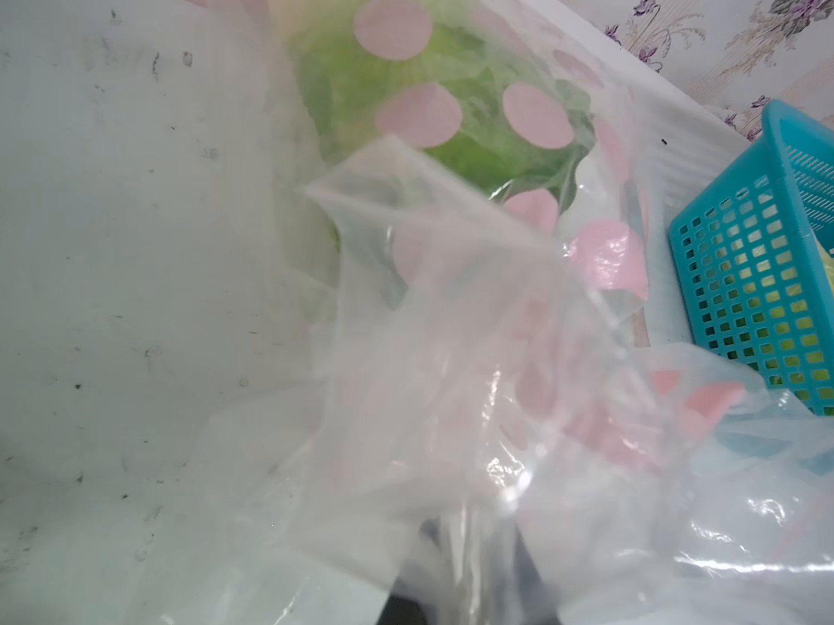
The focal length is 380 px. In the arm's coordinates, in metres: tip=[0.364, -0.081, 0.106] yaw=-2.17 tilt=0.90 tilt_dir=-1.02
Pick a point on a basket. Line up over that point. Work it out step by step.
Basket: pixel (734, 224)
Where the gripper would land: (376, 502)
Error right in the picture ≈ 0.251 m
Error up in the picture ≈ 0.180 m
Picture right, in the arm's axes = (cos(yaw), sin(yaw)) = (cos(-2.17), sin(-2.17)) = (-0.564, -0.826)
Picture up, in the arm's axes = (-sin(yaw), cos(yaw)) = (0.826, -0.564)
Move = error right · picture right + error up · picture up = 0.251 · (-0.564, -0.826) + 0.180 · (0.826, -0.564) = (0.007, -0.309) m
Target = tip + move = (0.364, -0.081) + (0.007, -0.309) = (0.371, -0.390) m
Distance to move = √(0.007² + (-0.309)²) = 0.309 m
Lined up before the move (within 0.02 m)? 0.309 ≥ 0.02, so no
